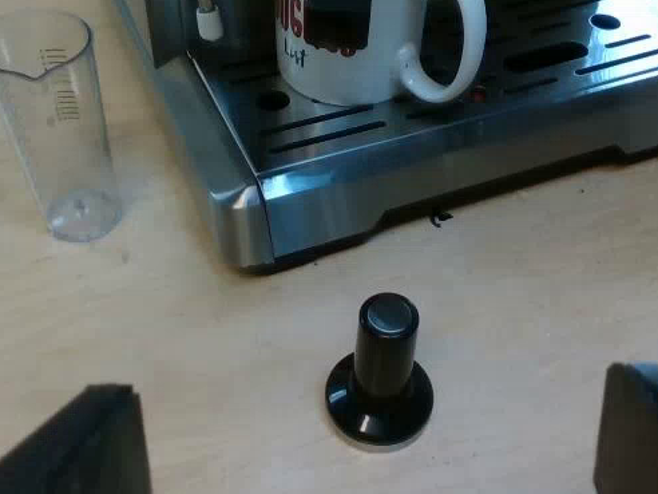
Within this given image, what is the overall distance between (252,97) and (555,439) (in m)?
0.233

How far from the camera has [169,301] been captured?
0.412 metres

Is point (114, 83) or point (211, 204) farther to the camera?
point (114, 83)

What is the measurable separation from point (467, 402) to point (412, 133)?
0.141 metres

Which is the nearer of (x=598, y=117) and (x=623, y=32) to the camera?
(x=598, y=117)

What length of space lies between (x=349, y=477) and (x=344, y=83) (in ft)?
0.654

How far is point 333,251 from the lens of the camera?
439mm

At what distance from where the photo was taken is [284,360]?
15.33 inches

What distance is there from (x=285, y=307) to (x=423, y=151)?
10.7cm

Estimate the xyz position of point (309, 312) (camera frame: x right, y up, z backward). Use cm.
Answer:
(-1.0, -3.3, -41.0)

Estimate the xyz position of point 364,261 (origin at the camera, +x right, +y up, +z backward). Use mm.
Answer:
(19, -8, -435)

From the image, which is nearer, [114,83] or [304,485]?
[304,485]

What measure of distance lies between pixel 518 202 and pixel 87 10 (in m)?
0.340

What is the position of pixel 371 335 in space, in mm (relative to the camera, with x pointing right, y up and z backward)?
(17, -35, -317)

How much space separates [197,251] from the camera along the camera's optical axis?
1.431 ft

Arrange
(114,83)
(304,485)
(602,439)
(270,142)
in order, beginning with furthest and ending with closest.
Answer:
1. (114,83)
2. (270,142)
3. (304,485)
4. (602,439)

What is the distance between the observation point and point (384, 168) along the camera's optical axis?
0.410 m

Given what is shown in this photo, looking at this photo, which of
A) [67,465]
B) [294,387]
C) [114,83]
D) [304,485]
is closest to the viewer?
[67,465]

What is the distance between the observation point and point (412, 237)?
1.471ft

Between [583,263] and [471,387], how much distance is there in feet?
0.355

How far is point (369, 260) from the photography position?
0.435 m

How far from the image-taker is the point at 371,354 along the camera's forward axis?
32.5 centimetres

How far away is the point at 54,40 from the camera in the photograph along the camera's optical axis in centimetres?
38.9
